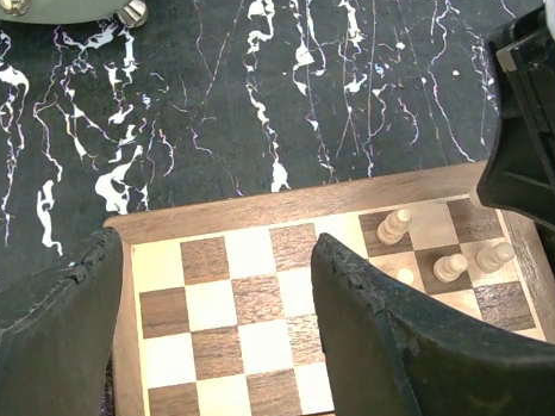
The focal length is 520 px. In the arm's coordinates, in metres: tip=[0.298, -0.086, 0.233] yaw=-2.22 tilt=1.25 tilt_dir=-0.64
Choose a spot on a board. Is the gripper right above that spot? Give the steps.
Board: at (219, 370)
Spot straight below the gripper: (232, 319)
Offset right in the image ≈ -0.008 m
Offset up in the image ≈ -0.030 m
Image right, in the arm's axes = (cos(yaw), sin(yaw)) = (cos(-2.22), sin(-2.22)) = (-0.605, -0.797)
Image up, in the arm's axes = (-sin(yaw), cos(yaw)) = (0.797, -0.605)
Move = offset right * image right + offset up * image up = -0.008 * (-0.605, -0.797) + (-0.030) * (0.797, -0.605) = (-0.019, 0.025) m
Target = tip + move = (0.298, -0.086) + (-0.019, 0.025) = (0.279, -0.061) m
Length of the move = sqrt((-0.019)^2 + 0.025^2) = 0.031 m
Lined up (within 0.02 m)? 0.031 >= 0.02, so no
